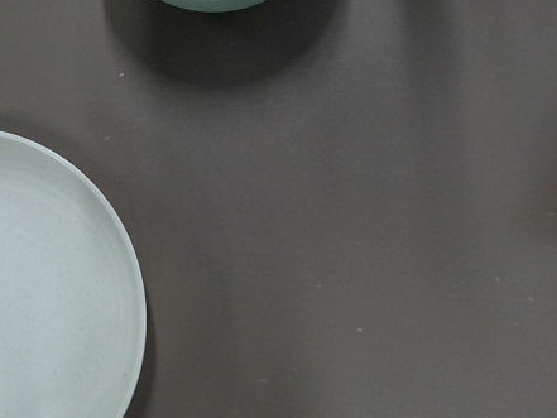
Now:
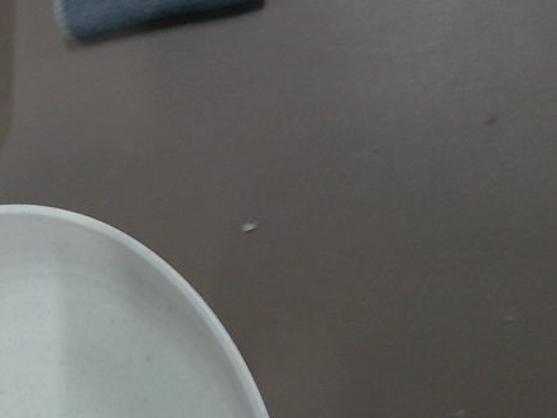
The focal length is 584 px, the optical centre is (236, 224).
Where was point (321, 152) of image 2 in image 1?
out of view
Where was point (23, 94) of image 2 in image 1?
out of view
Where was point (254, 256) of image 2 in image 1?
out of view
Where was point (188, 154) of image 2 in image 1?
out of view
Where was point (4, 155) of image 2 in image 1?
out of view
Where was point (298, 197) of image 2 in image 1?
out of view
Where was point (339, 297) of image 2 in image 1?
out of view
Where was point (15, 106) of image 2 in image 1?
out of view
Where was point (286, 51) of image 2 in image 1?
out of view
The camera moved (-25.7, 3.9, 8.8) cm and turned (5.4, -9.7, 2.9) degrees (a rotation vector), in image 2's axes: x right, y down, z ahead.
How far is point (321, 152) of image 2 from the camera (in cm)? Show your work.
Match in image 1: out of view, so can't triangulate
Estimated depth ≈ 29.6 cm
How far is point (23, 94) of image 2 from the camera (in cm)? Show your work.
Match in image 1: out of view, so can't triangulate
Estimated depth ≈ 34.9 cm
